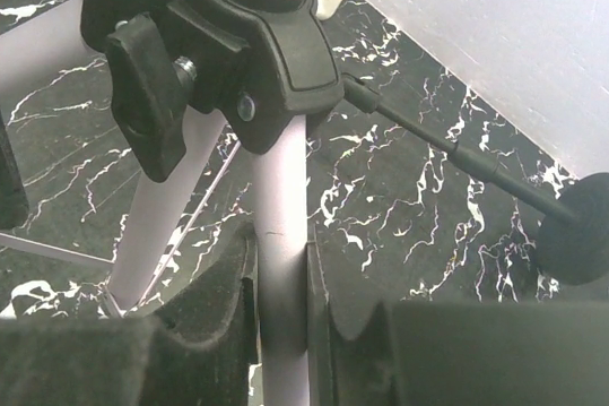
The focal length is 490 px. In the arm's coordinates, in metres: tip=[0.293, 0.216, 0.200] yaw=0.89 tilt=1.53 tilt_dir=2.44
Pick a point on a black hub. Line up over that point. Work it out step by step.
Black hub: pixel (232, 63)
Going straight down, the gripper lands at: (154, 376)
Error right in the image: about -0.028 m (measured parallel to the ground, though from here the point appears right of the landing spot)
Error up in the image: about 0.003 m
Image right, in the arm's axes = (cos(yaw), sin(yaw)) = (cos(0.89), sin(0.89)) = (0.629, 0.777)
Image up, in the arm's axes = (-sin(yaw), cos(yaw)) = (-0.777, 0.629)
Move = error right * image right + error up * image up = -0.028 * (0.629, 0.777) + 0.003 * (-0.777, 0.629) = (-0.020, -0.020) m
Goal = tip + move = (0.293, 0.216) + (-0.020, -0.020) = (0.273, 0.196) m
Length of the move = sqrt((-0.020)^2 + (-0.020)^2) = 0.028 m
Lined up to begin with (within 0.02 m)? 0.028 >= 0.02, so no
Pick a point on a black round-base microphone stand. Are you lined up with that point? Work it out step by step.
Black round-base microphone stand: pixel (594, 225)
Going straight down, the gripper lands at: (154, 376)
Error right in the image: about 0.336 m
Error up in the image: about 0.132 m
Image right, in the arm's axes = (cos(yaw), sin(yaw)) = (cos(0.89), sin(0.89)) = (0.629, 0.777)
Image up, in the arm's axes = (-sin(yaw), cos(yaw)) = (-0.777, 0.629)
Move = error right * image right + error up * image up = 0.336 * (0.629, 0.777) + 0.132 * (-0.777, 0.629) = (0.109, 0.344) m
Goal = tip + move = (0.293, 0.216) + (0.109, 0.344) = (0.402, 0.560) m
Length of the move = sqrt(0.109^2 + 0.344^2) = 0.361 m
Lined up (within 0.02 m)? 0.361 >= 0.02, so no
